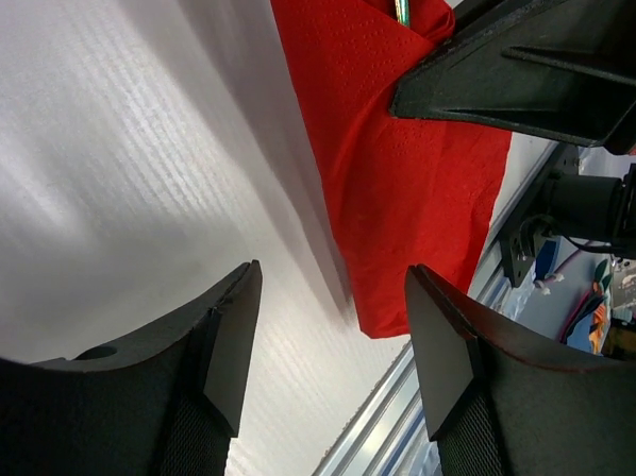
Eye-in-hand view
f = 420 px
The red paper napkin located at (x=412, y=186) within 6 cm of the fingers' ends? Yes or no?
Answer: yes
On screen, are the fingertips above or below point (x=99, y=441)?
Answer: above
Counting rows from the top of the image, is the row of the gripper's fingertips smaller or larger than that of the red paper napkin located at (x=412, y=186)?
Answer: larger
